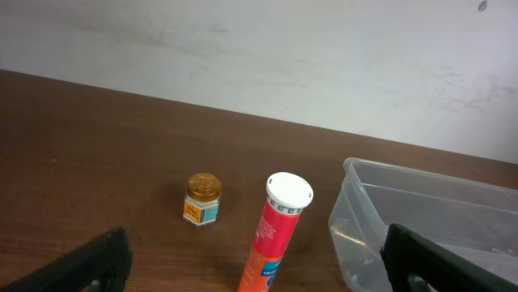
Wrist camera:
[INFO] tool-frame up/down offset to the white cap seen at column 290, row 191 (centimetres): 3.4 down
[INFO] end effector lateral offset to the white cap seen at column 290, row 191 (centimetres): 2.2 to the right
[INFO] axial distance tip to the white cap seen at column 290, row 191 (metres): 0.078
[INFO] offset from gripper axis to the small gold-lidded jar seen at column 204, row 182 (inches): 2.5 to the left, 3.8 down
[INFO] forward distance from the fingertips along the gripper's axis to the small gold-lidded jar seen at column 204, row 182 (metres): 0.181
